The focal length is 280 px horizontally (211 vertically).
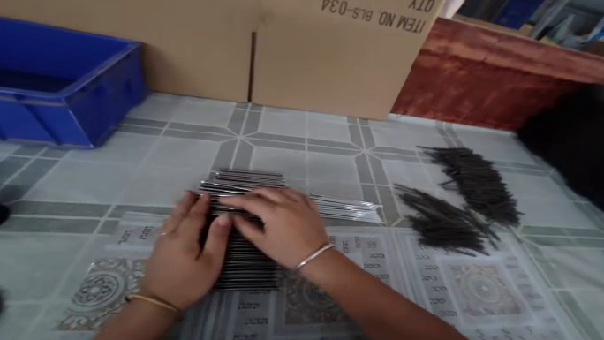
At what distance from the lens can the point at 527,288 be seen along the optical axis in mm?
391

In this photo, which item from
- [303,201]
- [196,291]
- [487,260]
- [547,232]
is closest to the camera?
[196,291]

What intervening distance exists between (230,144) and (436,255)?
449 millimetres

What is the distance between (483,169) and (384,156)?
23.0 centimetres

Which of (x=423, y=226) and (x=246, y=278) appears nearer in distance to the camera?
(x=246, y=278)

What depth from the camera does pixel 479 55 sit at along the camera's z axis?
24.79 inches

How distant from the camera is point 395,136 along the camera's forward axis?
693 millimetres

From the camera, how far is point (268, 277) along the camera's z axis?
352mm

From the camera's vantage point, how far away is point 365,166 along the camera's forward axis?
1.885 feet

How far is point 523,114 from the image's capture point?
766mm

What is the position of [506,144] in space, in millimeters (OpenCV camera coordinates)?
(605, -101, 773)

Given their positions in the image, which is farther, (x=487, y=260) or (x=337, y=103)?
(x=337, y=103)

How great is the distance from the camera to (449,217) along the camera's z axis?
48.4 cm

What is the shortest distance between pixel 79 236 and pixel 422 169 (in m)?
0.597

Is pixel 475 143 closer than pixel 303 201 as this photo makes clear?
No

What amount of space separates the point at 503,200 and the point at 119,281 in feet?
2.107

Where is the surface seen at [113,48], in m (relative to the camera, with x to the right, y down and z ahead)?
(-0.311, -0.269, 0.529)

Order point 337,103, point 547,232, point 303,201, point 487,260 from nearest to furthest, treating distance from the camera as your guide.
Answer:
point 303,201 → point 487,260 → point 547,232 → point 337,103

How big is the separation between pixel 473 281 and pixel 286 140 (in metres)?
0.473

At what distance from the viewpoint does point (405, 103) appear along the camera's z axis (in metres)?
0.745

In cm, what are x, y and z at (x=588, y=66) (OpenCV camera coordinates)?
(70.8, -34.0, 63.7)

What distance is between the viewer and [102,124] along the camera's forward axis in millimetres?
508

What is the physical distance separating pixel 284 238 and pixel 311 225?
35mm
